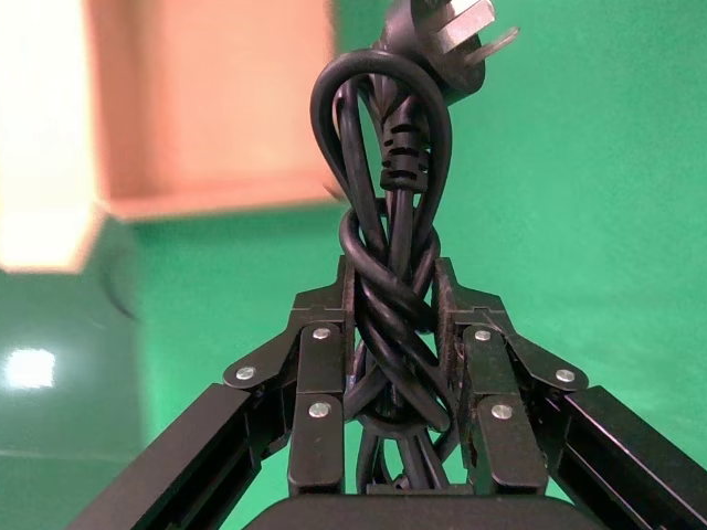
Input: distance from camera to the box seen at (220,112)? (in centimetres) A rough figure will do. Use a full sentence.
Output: Looking through the camera, the box seen at (220,112) is about 38 cm away.
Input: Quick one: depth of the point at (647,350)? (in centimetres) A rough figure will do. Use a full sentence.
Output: From the lens, the point at (647,350) is about 34 cm away.
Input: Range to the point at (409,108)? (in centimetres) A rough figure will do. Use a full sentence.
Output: The point at (409,108) sits 14 cm from the camera.
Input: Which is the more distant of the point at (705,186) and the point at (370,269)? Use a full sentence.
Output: Of the point at (705,186) and the point at (370,269), the one with the larger depth is the point at (705,186).
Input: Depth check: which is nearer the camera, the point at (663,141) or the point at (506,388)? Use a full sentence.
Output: Of the point at (663,141) and the point at (506,388), the shallower in depth is the point at (506,388).
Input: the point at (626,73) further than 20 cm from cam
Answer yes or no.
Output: yes
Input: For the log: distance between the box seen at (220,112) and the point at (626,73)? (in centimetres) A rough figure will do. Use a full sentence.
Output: In the real scene, the box seen at (220,112) and the point at (626,73) are separated by 30 cm, point to point.
